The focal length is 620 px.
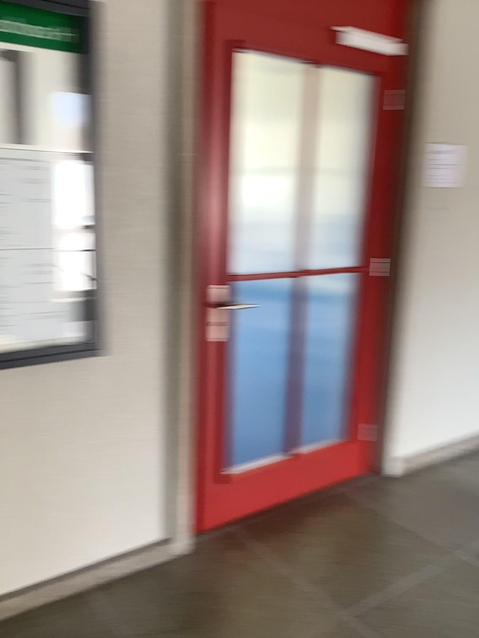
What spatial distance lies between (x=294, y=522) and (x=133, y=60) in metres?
2.00

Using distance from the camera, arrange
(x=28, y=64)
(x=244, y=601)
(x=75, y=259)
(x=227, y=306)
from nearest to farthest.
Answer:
(x=28, y=64), (x=75, y=259), (x=244, y=601), (x=227, y=306)

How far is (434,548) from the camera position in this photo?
8.57ft

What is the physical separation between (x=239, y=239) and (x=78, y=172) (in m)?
0.77

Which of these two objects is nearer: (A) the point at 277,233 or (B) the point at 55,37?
(B) the point at 55,37

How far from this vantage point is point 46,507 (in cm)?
222

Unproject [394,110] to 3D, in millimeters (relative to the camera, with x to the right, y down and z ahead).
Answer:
(733, -989, 2948)

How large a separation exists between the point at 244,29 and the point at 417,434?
7.61 feet

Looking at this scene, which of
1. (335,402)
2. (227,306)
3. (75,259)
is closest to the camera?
(75,259)

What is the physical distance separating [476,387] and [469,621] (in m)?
1.75

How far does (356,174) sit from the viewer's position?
115 inches

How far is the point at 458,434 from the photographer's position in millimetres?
3709

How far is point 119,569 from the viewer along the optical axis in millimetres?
2385

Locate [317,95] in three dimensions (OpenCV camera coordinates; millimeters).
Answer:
(339, -962, 2686)

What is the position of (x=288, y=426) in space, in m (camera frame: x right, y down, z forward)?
(0.23, 0.51, 2.96)

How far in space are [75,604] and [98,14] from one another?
1997mm

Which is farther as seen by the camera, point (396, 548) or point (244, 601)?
point (396, 548)

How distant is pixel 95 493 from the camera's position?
233cm

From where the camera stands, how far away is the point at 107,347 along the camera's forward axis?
224 centimetres

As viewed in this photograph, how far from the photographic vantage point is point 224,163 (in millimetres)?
2437

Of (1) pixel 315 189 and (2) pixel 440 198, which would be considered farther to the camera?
(2) pixel 440 198

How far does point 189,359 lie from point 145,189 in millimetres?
682

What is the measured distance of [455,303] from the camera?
3436 mm
